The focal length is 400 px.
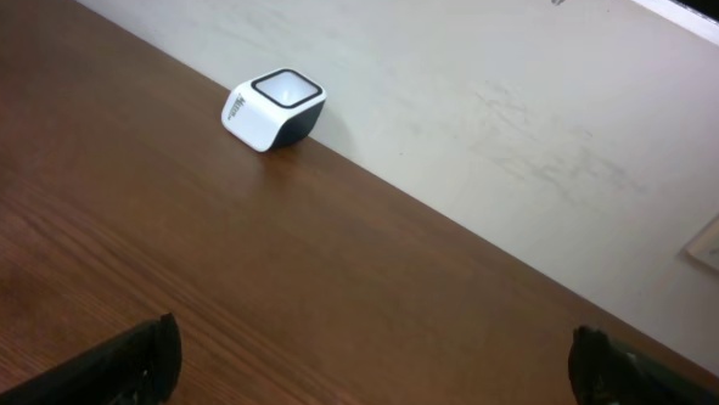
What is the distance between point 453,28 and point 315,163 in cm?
27.0

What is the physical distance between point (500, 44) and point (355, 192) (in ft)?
0.927

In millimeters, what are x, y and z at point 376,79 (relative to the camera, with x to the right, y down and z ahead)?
(26, -185, 594)

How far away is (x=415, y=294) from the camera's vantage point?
42.9 centimetres

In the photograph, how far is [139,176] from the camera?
38.5cm

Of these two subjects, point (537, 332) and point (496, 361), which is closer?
point (496, 361)

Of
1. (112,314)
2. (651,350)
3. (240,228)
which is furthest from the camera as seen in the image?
(651,350)

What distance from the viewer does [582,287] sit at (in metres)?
0.620

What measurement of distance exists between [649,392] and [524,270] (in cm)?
58.2

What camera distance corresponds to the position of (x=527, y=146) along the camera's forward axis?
56.5 cm

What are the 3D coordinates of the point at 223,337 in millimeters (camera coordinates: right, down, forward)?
(-97, 96, 283)

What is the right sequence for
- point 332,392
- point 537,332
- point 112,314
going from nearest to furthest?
point 112,314 < point 332,392 < point 537,332

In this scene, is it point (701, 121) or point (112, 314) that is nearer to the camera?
point (112, 314)

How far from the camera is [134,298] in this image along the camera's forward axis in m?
0.277

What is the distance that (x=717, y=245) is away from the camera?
545mm

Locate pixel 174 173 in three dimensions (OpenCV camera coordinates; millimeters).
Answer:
(-194, -31, 415)

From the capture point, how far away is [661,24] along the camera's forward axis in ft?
1.547

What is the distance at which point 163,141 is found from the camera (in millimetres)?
453

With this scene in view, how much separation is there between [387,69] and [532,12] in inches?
8.09

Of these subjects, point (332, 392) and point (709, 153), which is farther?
point (709, 153)

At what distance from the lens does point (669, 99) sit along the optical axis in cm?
49.6

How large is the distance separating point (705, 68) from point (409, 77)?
1.207 ft

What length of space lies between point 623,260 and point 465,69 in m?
0.374
